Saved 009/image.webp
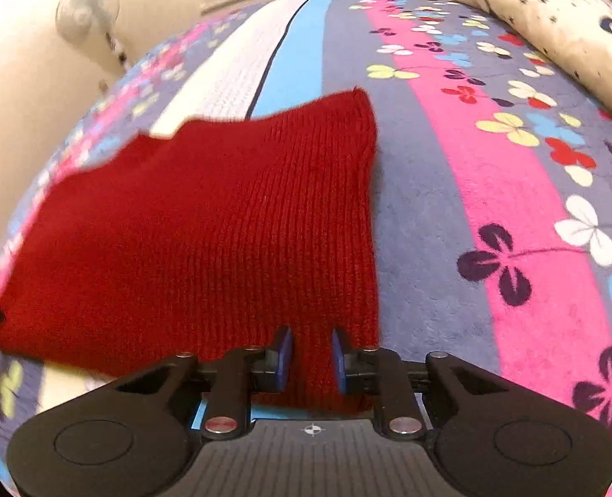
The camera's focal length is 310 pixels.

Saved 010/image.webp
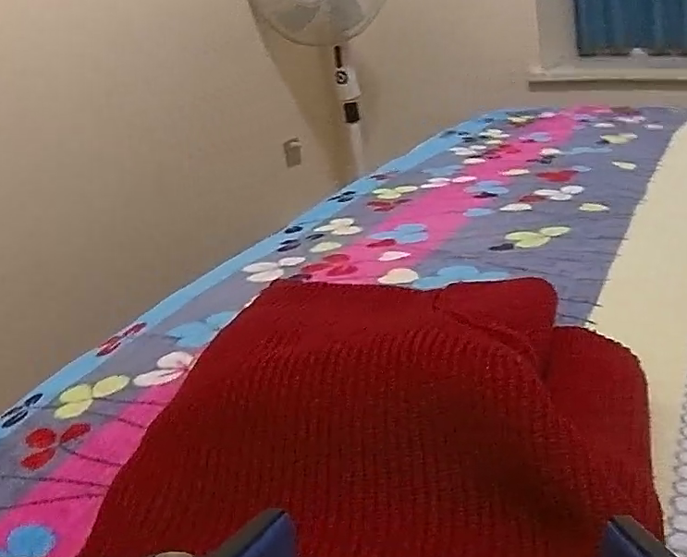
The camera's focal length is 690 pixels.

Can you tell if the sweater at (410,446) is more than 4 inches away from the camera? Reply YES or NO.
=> YES
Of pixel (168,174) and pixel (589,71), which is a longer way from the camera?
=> pixel (589,71)
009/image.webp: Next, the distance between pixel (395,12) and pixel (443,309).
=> around 33.9 inches
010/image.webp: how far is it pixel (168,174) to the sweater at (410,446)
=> around 66.9 inches
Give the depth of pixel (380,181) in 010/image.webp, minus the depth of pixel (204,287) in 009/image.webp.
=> 37.8 inches
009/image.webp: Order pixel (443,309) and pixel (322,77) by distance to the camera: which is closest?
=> pixel (443,309)
